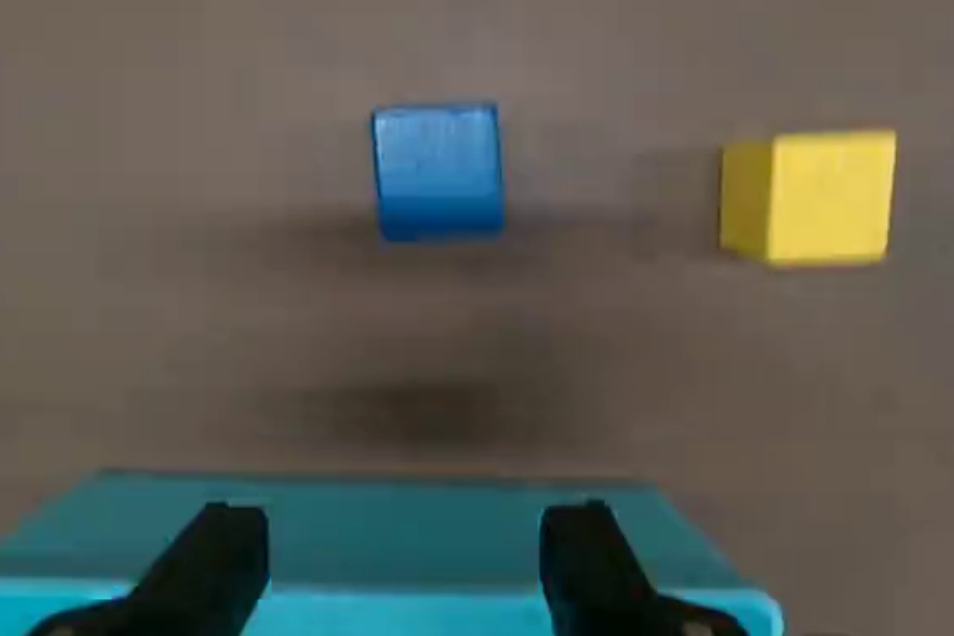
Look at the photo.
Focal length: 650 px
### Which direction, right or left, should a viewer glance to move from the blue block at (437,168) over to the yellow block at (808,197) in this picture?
Right

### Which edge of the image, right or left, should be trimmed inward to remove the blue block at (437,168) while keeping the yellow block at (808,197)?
Left

